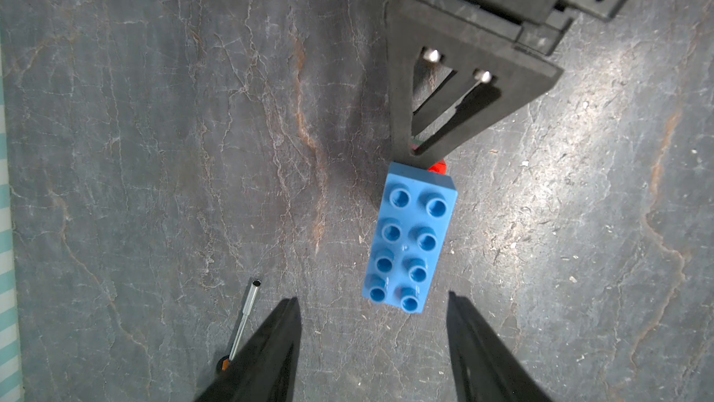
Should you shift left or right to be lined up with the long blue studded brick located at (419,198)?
Right
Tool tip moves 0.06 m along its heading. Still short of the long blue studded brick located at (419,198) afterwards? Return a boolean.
False
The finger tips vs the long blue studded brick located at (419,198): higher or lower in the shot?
Lower
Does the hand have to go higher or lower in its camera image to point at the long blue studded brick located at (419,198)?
Up
